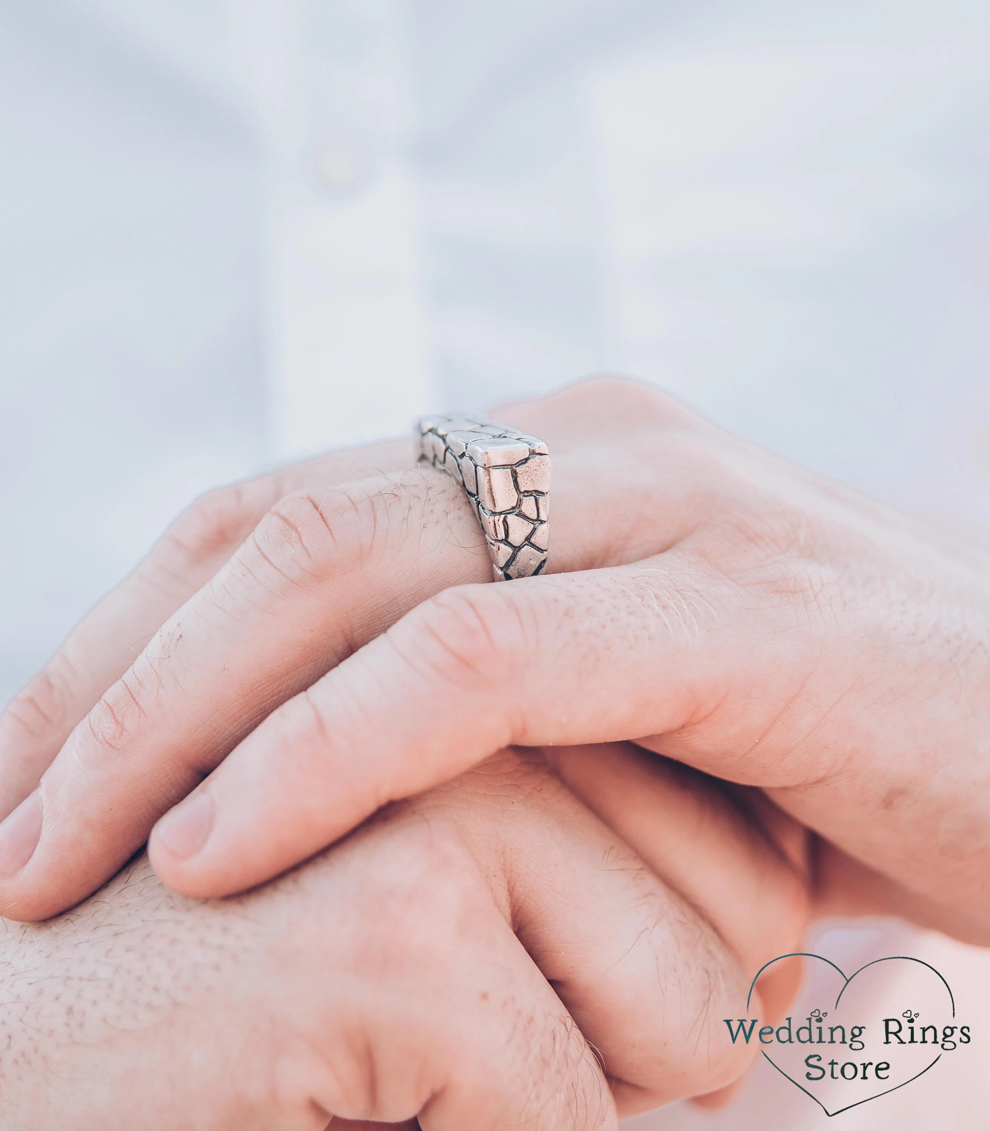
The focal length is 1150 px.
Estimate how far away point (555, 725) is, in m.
0.136
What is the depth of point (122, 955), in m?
0.138
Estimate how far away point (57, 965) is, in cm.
14.1
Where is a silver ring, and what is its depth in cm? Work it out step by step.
Location: (497, 485)
Opposite edges: (454, 416), (544, 564)
Size in pixels = √((544 − 454)² + (564 − 416)²) = 173 px
Physical size ≈ 2.3 cm
Distance from the camera = focal length × physical size / size in pixels = 1150 × 2.3 / 173 = 15.3 cm
